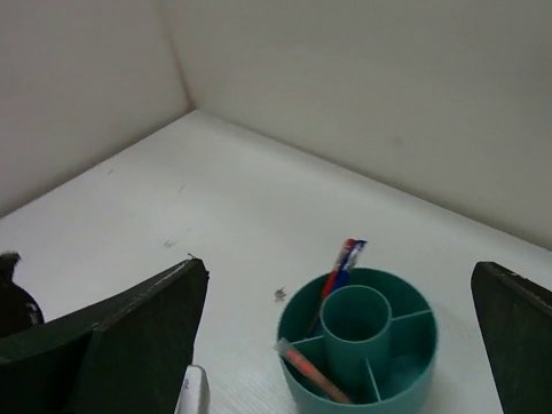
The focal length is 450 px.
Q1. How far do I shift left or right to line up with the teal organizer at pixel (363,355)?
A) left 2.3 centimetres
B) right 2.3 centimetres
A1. B) right 2.3 centimetres

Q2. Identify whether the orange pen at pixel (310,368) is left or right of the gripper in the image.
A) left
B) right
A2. A) left

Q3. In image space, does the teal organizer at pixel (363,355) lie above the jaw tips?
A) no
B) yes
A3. A) no

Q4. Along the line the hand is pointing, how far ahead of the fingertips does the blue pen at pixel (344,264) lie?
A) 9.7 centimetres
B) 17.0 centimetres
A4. B) 17.0 centimetres

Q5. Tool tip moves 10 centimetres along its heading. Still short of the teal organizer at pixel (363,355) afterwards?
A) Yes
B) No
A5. B) No

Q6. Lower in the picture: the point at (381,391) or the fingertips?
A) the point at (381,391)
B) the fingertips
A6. A) the point at (381,391)

